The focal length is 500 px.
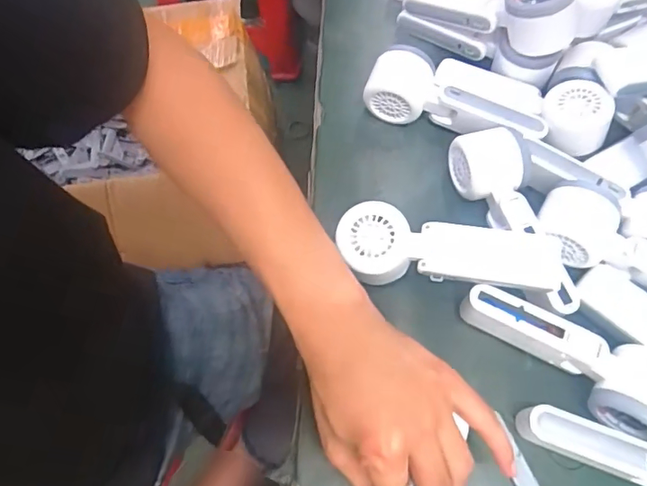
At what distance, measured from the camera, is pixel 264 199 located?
0.33m

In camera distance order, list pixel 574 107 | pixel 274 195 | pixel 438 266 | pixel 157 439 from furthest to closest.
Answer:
pixel 157 439
pixel 574 107
pixel 438 266
pixel 274 195

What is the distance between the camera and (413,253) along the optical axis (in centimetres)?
38.5

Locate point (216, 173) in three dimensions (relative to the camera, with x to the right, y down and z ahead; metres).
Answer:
(-0.072, -0.048, 0.339)

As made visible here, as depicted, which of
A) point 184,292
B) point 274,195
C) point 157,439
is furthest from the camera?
point 184,292

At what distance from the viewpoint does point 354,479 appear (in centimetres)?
33.3

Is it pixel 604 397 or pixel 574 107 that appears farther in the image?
pixel 574 107

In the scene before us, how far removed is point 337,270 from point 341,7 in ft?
1.06

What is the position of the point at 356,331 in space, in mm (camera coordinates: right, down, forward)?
(22, 56, 335)

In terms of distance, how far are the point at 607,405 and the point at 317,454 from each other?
0.21 metres

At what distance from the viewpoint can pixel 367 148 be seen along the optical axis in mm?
475

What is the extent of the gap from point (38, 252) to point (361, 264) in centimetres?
22.3

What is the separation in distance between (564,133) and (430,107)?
11.8cm

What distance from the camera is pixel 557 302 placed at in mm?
385

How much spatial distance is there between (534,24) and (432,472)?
35.8 centimetres

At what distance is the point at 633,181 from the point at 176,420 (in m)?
0.49

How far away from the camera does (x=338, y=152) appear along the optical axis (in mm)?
477

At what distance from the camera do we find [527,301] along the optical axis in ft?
1.26

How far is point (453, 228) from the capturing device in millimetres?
388

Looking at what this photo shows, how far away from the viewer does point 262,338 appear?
62.6 centimetres

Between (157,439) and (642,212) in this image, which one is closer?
(642,212)

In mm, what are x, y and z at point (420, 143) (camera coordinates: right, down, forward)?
(91, -95, 466)

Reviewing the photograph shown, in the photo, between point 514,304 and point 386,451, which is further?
point 514,304
